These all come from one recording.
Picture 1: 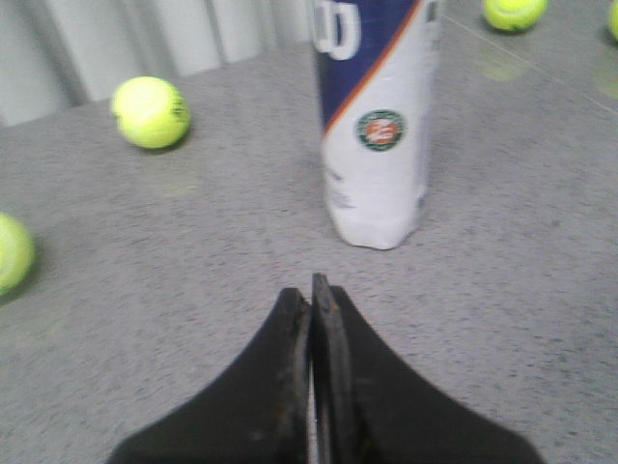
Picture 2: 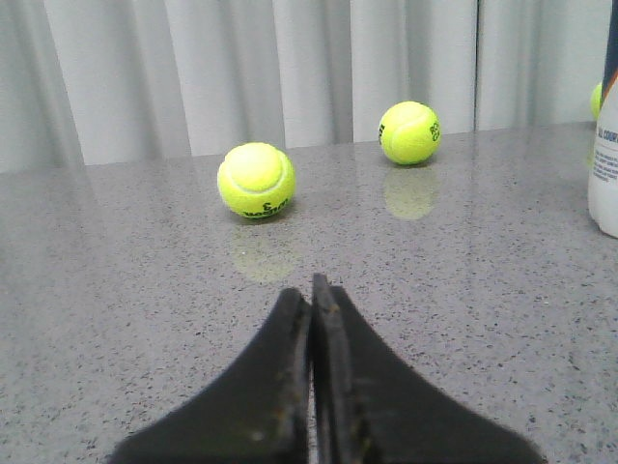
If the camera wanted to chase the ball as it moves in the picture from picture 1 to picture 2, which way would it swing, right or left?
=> right
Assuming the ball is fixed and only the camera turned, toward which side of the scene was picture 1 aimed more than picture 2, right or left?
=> right
